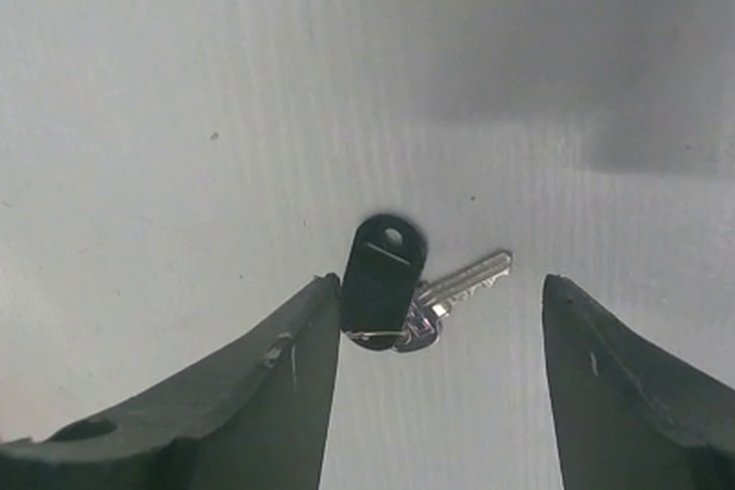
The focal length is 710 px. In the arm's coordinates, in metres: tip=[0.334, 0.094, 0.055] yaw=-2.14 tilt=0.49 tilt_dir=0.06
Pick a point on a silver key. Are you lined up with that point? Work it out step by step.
Silver key: pixel (433, 301)
Where the gripper would land: (493, 193)
Gap right in the picture ≈ -0.017 m
Gap up in the picture ≈ -0.038 m
Picture right, in the arm's axes = (cos(yaw), sin(yaw)) = (cos(-2.14), sin(-2.14)) = (-0.539, -0.842)
Picture up, in the arm's axes = (-sin(yaw), cos(yaw)) = (0.842, -0.539)
Move = gap right × picture right + gap up × picture up = -0.017 × (-0.539, -0.842) + (-0.038) × (0.842, -0.539) = (-0.023, 0.035) m
Target = tip + move = (0.334, 0.094) + (-0.023, 0.035) = (0.311, 0.129) m
Distance to move = √((-0.023)² + 0.035²) = 0.042 m
Lined up (within 0.02 m)? 0.042 ≥ 0.02, so no
